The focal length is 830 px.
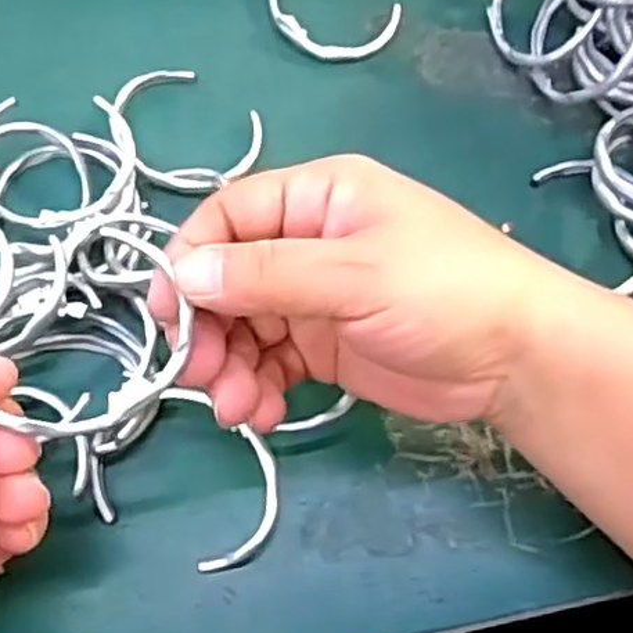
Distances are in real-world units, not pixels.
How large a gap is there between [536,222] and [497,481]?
110 mm

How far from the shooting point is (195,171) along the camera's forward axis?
0.339 m

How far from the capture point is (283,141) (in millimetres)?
351

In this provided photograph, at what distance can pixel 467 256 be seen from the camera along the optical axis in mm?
231

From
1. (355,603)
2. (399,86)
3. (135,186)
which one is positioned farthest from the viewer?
(399,86)

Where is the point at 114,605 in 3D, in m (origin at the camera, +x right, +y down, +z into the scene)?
(-0.068, 0.096, 0.281)

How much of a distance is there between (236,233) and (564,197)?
0.541ft

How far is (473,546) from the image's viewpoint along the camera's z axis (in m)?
0.297

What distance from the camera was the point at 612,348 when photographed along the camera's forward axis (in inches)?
9.55

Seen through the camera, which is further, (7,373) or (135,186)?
(135,186)

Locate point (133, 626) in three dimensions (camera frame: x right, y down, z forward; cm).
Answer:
(-6.1, 10.2, 28.0)

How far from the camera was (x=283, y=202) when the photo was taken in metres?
0.247

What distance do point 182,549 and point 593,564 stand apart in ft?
0.455

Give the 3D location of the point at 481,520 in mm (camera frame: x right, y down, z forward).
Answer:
(57, 70, 301)

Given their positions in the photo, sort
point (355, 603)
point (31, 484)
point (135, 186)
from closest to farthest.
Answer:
point (31, 484) < point (355, 603) < point (135, 186)

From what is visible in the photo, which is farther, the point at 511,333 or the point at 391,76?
the point at 391,76

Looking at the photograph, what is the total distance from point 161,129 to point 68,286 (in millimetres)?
87

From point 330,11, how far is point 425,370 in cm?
21.5

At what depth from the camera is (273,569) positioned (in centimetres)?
29.1

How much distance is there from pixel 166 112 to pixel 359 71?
0.288 ft

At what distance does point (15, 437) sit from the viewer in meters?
0.224

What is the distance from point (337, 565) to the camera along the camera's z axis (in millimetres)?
293

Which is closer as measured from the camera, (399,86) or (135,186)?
(135,186)
